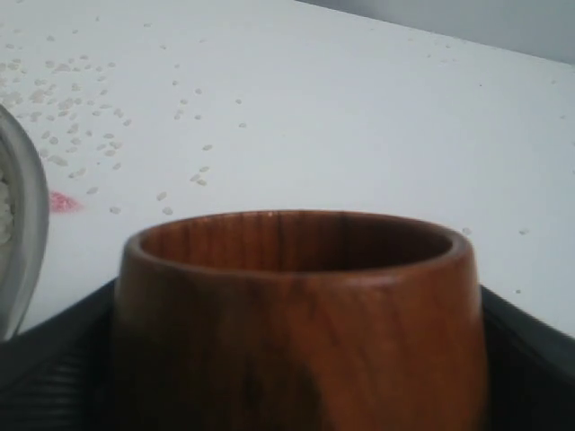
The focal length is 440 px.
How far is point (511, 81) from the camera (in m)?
0.355
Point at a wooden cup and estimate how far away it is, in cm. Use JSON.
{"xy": [296, 314], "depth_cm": 6.5}
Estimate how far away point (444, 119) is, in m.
0.293
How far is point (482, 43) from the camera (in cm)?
41.1
